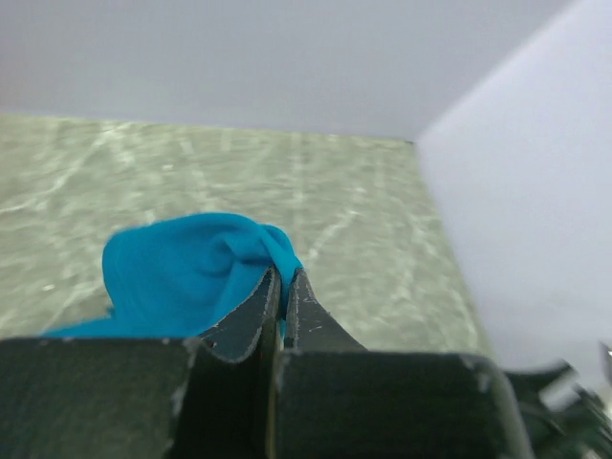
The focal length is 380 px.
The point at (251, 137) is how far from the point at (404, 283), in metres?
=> 0.425
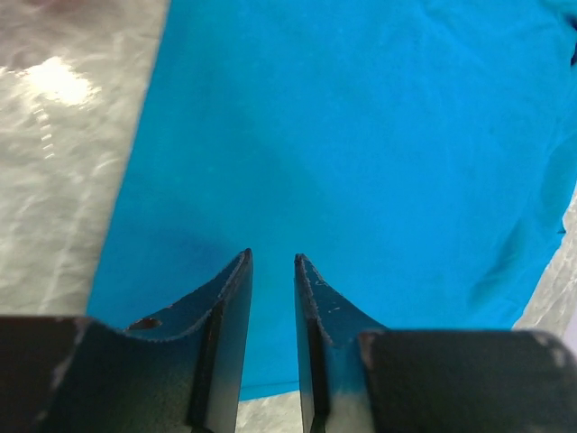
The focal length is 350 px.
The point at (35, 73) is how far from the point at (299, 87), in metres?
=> 0.145
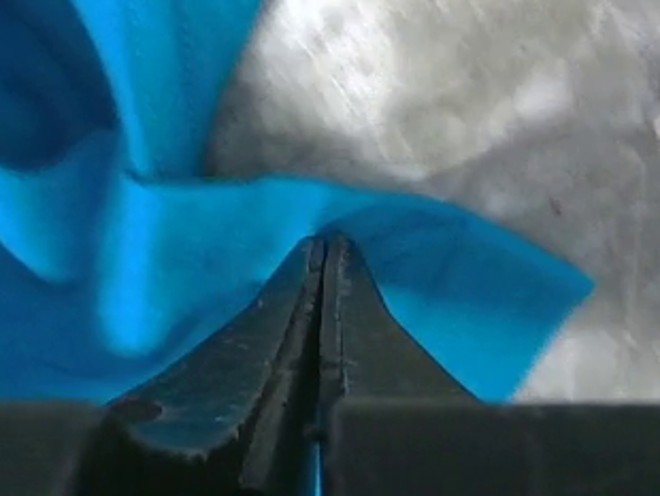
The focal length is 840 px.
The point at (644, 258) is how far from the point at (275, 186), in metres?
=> 0.062
